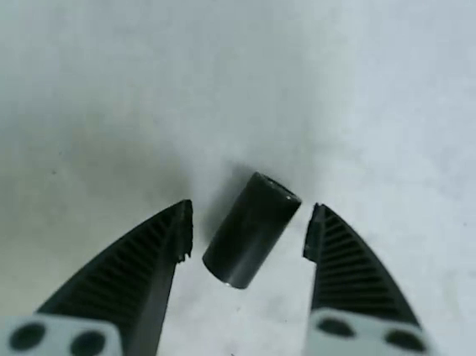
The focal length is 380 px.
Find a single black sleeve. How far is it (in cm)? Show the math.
Position in the image: (251, 231)
Opposite edges: (218, 279), (279, 184)
Size in pixels = sqrt((279 - 218)^2 + (279 - 184)^2) = 113 px
Actual size: about 3.6 cm
Depth = focal length * actual size / size in pixels = 380 * 3.6 / 113 = 12.1 cm
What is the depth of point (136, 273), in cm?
9.5
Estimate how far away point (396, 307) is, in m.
0.083
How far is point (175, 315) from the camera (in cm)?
13.5
